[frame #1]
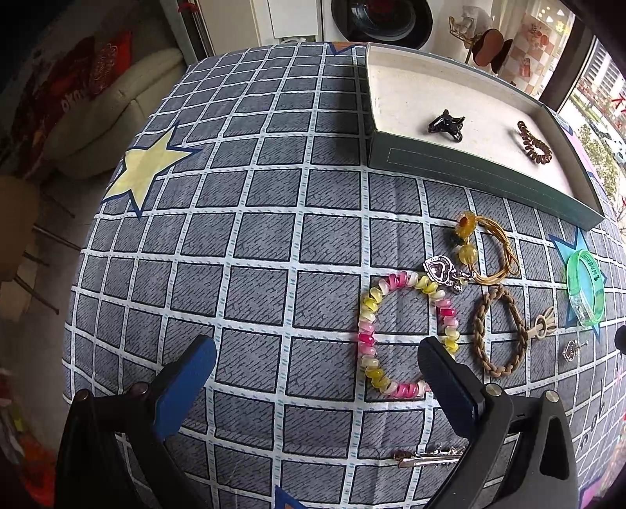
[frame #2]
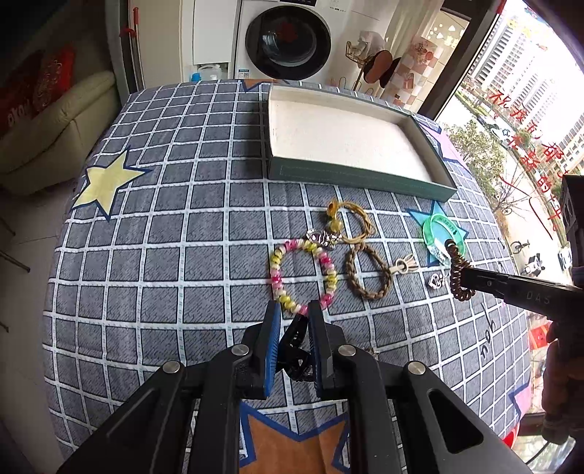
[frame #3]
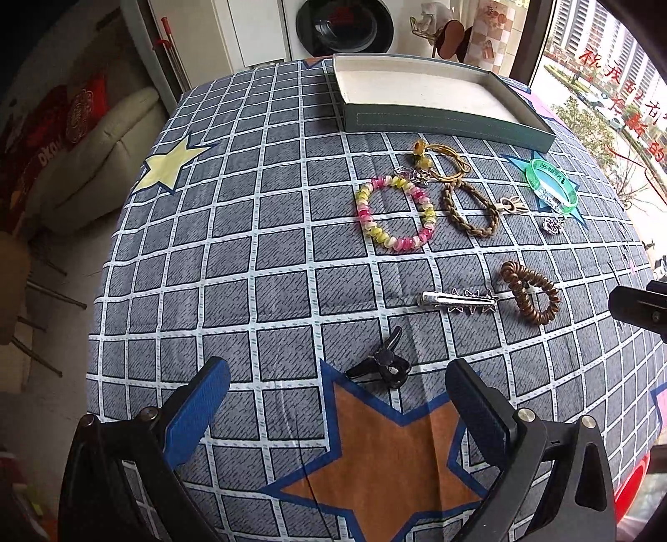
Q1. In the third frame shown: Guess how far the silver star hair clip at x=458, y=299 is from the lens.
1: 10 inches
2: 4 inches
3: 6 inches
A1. 3

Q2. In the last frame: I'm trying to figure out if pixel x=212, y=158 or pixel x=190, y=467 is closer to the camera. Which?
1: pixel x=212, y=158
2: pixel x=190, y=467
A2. 2

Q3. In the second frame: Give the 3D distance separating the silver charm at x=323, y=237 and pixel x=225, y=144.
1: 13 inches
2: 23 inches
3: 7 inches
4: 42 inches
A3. 3

